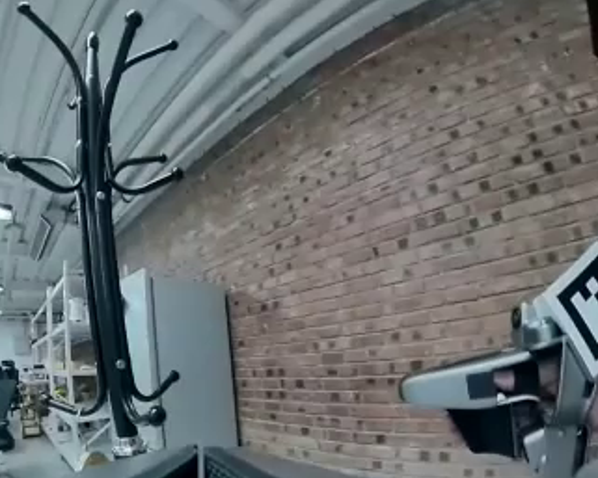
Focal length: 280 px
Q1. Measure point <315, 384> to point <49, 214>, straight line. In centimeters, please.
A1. 311

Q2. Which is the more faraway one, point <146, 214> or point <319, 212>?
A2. point <146, 214>

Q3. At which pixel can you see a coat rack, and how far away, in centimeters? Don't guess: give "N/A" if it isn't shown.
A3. <95, 216>, 33 cm

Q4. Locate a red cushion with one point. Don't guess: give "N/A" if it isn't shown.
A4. N/A

